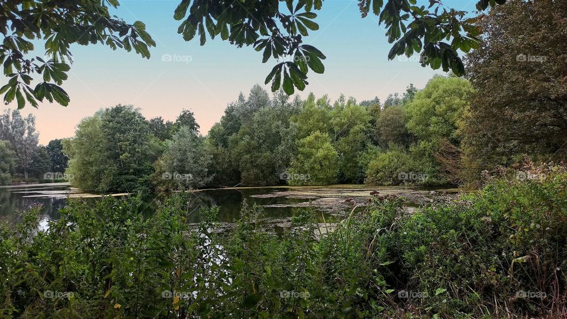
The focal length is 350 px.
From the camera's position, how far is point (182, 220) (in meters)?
1.99

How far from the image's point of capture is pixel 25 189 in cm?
2989

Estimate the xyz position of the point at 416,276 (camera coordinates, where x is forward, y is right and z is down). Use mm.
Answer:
(2746, 1052, 930)

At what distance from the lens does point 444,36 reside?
1.80 metres

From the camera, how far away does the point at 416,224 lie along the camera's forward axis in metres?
3.55

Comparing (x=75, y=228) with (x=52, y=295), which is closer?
(x=52, y=295)

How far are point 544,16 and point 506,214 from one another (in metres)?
11.3

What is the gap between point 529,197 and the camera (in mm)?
3236

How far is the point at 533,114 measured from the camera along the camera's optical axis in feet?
36.3

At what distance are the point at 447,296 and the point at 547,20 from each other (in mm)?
12736

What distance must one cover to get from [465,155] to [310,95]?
19.5 meters

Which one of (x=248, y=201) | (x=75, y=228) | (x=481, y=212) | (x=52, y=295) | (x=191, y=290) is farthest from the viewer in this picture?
(x=248, y=201)

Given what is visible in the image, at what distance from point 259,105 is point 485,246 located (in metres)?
35.8

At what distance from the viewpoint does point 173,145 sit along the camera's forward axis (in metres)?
27.3

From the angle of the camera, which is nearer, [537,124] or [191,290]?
[191,290]

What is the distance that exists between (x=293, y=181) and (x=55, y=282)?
27.1m

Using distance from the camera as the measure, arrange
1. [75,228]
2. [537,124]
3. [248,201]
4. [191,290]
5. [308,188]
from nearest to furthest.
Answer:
1. [191,290]
2. [75,228]
3. [537,124]
4. [248,201]
5. [308,188]

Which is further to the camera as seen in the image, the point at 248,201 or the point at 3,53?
the point at 248,201

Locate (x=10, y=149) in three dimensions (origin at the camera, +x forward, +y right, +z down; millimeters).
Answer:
(39531, -31136, -1113)

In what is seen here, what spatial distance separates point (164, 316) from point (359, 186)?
23.6m

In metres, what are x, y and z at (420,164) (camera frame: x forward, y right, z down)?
(26.16, 10.33, 0.38)

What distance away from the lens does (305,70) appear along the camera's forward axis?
1.42 m

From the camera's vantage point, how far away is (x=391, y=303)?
270 centimetres
